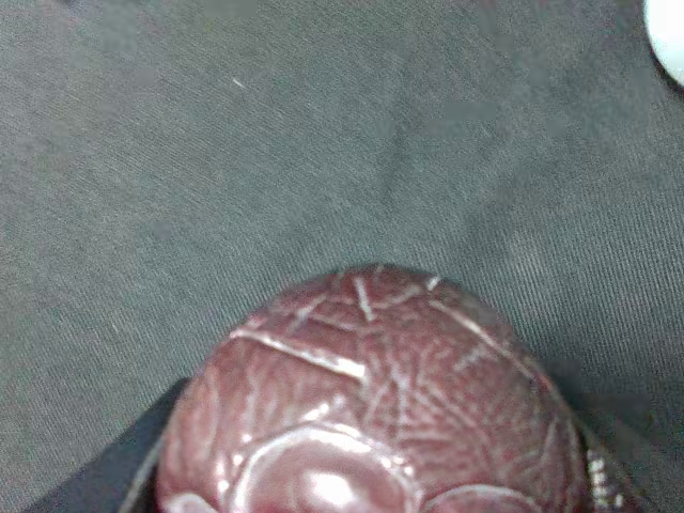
Query: What is the distance between the camera and pixel (471, 210) (mm)?
Result: 270 mm
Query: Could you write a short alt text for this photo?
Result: A glossy, textured maroon dome rises from the bottom edge against dark grey fabric, with a bit of a white rounded object in the top right corner.
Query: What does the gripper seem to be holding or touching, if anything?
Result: A shiny maroon rounded object
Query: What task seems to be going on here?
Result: The gripper seems to be picking up or moving a rounded maroon object over a dark cloth.
Query: How far off is the spot at pixel (374, 406) from whoever took this picture (mm)?
Result: 78 mm
